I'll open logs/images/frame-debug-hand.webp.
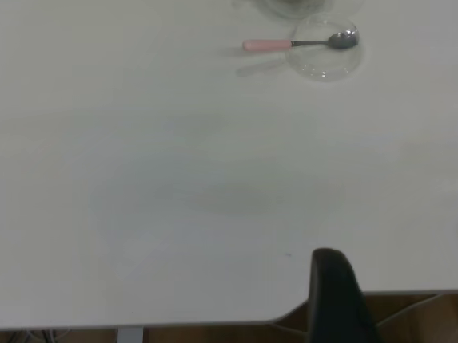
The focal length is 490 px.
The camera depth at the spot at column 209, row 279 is 45.1 centimeters.
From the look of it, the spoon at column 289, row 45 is 56.6 centimeters from the camera.
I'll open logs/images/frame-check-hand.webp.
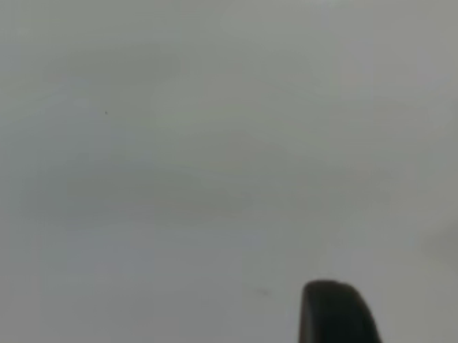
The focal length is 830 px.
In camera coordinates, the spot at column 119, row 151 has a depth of 49.4 centimeters.
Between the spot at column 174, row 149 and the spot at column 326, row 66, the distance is 11.1 centimeters.
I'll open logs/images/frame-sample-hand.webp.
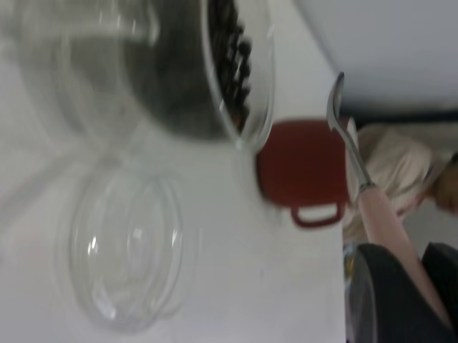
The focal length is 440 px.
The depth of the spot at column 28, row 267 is 18.1 centimeters.
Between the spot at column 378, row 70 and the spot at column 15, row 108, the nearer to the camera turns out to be the spot at column 15, row 108.
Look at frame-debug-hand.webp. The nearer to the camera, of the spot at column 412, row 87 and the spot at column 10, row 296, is the spot at column 10, row 296.
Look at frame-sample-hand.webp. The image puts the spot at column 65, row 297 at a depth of 19.8 centimeters.
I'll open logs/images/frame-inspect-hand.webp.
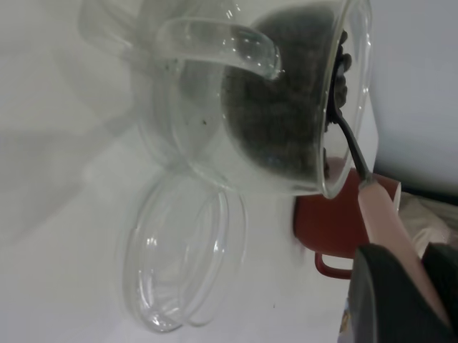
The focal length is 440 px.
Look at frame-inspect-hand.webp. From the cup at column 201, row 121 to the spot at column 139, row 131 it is 3.5 centimeters.
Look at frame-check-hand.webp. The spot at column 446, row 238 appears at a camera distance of 48.5 centimeters.
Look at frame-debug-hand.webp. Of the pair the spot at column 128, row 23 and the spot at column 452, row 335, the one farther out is the spot at column 452, row 335.
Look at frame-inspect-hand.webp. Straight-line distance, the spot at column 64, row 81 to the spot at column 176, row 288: 13.6 centimeters.
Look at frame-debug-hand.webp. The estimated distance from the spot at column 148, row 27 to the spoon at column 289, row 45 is 16.7 centimeters.
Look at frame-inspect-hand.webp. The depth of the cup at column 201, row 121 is 21.8 centimeters.
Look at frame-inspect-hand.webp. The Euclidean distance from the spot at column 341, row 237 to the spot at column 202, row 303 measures 16.8 centimeters.
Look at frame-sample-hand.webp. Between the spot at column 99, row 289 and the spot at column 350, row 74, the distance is 79.2 centimeters.
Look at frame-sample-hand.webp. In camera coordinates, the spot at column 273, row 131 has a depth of 42.8 centimeters.
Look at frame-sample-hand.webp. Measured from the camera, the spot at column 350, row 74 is 89.9 centimeters away.
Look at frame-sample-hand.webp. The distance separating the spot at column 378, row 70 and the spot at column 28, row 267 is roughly 83.7 centimeters.
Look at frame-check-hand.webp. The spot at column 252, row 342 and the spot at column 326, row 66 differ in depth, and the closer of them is the spot at column 252, row 342.
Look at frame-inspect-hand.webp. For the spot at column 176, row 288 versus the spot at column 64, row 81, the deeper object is the spot at column 176, row 288.
